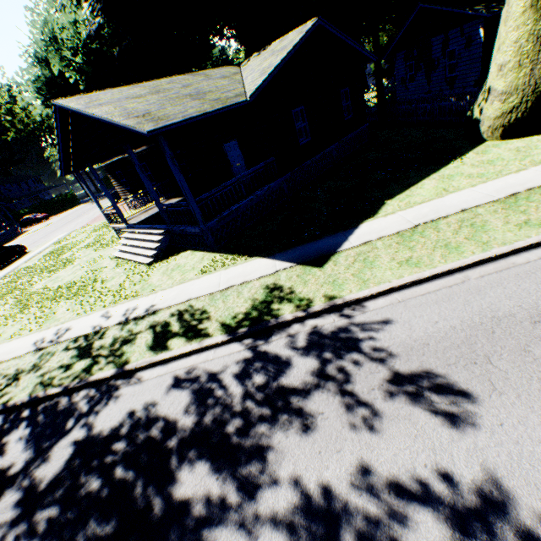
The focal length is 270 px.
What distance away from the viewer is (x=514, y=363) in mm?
3738

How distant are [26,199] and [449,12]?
8466 centimetres

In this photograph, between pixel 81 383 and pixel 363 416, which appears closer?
pixel 363 416

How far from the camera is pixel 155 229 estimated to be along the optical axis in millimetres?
12594

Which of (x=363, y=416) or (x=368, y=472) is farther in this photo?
(x=363, y=416)

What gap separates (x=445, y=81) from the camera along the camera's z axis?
62.6 ft

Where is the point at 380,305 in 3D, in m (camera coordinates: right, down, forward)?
(2.23, 0.71, 5.46)

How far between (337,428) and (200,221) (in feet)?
26.9

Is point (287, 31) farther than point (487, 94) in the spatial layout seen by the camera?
Yes

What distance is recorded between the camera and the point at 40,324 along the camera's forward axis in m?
10.0

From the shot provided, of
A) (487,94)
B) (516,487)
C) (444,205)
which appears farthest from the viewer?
(487,94)

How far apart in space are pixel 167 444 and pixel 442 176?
11453 mm

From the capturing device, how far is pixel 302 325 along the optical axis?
5707 mm

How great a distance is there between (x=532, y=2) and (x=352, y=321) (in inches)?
497

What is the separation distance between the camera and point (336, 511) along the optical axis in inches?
119

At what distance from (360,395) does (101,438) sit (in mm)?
4633

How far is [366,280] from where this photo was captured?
609 centimetres

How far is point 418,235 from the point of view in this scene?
22.7 ft

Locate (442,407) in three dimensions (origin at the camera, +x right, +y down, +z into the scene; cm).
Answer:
(226, 181, 356)

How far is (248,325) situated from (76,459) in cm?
377

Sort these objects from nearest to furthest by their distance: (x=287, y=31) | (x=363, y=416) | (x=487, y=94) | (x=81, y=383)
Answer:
1. (x=363, y=416)
2. (x=81, y=383)
3. (x=487, y=94)
4. (x=287, y=31)

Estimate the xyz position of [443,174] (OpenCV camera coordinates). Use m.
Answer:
(6.35, -3.52, 9.93)

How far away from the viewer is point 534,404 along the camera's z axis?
10.8ft
